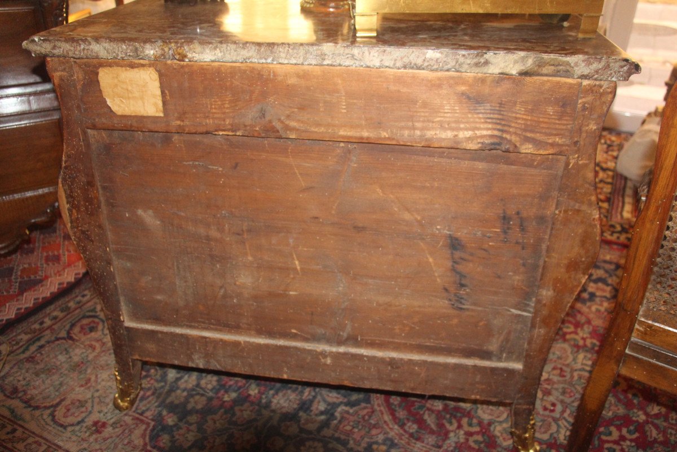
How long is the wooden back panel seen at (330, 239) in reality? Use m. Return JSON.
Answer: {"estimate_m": 0.760}
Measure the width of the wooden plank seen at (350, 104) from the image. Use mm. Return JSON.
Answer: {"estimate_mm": 108}
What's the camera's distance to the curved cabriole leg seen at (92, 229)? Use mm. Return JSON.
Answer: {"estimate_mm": 1571}
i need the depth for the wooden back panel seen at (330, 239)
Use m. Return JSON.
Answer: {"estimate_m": 1.504}
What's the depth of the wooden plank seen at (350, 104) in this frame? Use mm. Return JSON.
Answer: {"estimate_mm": 1380}
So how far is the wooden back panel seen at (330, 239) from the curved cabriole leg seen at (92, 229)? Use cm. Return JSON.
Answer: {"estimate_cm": 43.9}
